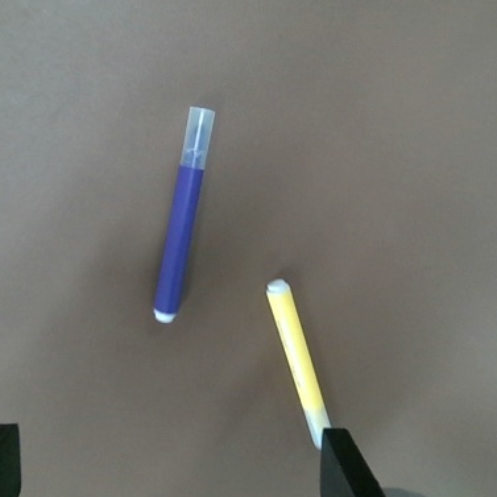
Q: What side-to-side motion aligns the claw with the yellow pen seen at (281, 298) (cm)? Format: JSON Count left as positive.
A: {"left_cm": -6.0}
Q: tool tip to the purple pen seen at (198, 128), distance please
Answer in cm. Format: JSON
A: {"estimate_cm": 19.5}
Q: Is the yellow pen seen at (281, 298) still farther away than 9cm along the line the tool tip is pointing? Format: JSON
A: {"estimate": true}
